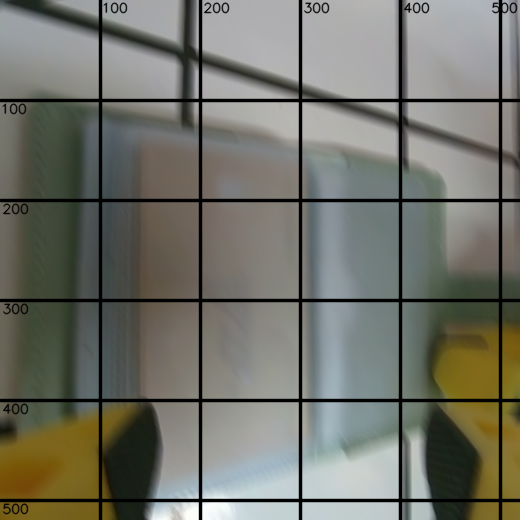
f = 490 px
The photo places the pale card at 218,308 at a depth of 13.4 centimeters.
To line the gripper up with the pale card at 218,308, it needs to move 1.9 centimeters left.
